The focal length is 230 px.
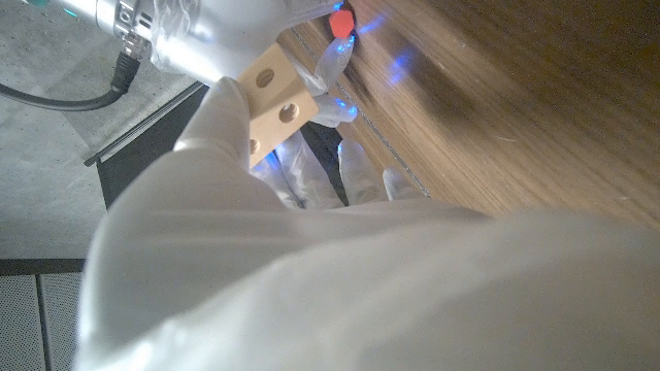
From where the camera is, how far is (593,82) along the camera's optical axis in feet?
0.31

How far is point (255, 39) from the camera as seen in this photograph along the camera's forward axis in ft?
0.63

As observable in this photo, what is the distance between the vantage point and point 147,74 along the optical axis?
81.3 centimetres

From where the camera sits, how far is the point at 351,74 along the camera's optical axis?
32.9 cm

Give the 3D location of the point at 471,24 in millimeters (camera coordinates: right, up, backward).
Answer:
(81, 85, -127)

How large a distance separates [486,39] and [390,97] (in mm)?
141

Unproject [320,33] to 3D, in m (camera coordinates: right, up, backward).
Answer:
(-0.007, 0.220, -0.347)

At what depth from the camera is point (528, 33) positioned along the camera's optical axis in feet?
0.34

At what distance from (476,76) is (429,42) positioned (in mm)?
42

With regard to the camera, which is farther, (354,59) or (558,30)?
(354,59)

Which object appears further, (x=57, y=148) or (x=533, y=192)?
(x=57, y=148)

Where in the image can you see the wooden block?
(270, 95)

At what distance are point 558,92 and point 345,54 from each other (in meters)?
0.19

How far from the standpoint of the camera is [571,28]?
91mm

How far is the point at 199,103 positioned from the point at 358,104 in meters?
0.74

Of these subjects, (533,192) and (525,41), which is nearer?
(525,41)

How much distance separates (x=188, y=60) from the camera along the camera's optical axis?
193 millimetres

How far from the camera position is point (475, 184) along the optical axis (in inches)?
8.18
